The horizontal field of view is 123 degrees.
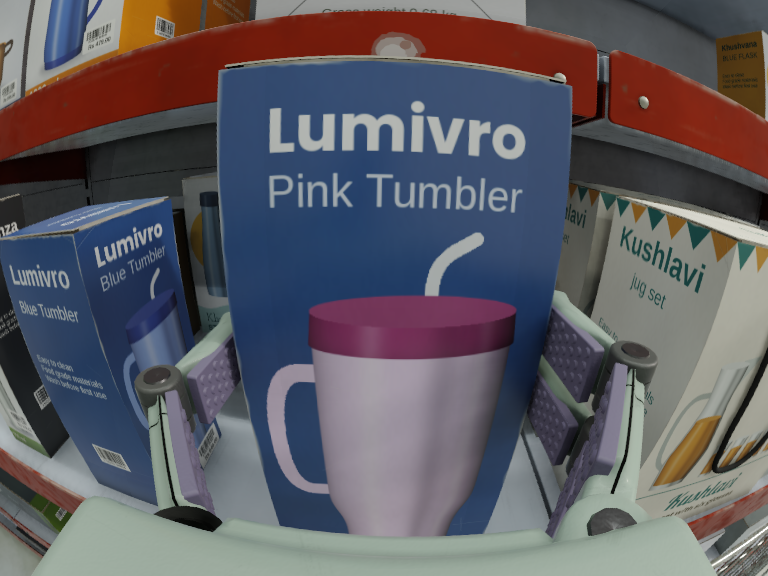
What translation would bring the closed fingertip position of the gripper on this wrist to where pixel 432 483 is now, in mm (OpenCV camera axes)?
(18, 58, 2)

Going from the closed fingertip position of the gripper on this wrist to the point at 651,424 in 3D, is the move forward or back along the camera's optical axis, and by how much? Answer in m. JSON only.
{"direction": "forward", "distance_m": 0.039}

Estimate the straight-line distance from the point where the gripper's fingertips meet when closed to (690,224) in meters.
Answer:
0.180

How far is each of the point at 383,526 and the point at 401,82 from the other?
0.571 feet

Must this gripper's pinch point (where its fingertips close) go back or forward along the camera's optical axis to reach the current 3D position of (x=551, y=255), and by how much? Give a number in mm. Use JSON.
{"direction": "back", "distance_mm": 28}

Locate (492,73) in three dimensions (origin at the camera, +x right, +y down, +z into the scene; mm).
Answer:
(30, -59, 83)

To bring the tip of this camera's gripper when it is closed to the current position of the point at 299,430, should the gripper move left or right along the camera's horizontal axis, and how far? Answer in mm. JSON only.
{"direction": "left", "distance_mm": 32}

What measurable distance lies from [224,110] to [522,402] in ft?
0.442

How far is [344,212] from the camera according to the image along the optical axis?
0.094m

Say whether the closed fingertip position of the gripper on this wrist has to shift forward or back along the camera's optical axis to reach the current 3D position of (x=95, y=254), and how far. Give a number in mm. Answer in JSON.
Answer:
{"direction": "forward", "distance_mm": 32}

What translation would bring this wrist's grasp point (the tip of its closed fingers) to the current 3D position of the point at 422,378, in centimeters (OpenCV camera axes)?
(1.0, 0.8, -1.6)

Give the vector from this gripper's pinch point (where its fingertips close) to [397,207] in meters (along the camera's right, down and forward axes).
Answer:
(0.001, -0.043, -0.034)

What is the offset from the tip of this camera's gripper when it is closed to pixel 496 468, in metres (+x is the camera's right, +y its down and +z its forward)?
(0.044, 0.053, 0.001)

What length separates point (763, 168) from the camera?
0.650 ft

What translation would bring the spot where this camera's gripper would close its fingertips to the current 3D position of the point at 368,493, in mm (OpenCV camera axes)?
(-9, 63, 2)

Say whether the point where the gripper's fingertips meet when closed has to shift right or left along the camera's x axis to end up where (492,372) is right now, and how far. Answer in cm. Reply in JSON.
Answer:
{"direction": "right", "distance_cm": 3.4}

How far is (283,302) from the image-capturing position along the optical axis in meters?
0.102

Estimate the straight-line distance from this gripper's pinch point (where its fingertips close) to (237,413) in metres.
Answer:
0.313

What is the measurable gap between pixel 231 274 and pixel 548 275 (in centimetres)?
9.6

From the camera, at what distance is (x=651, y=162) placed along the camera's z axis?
2.116ft
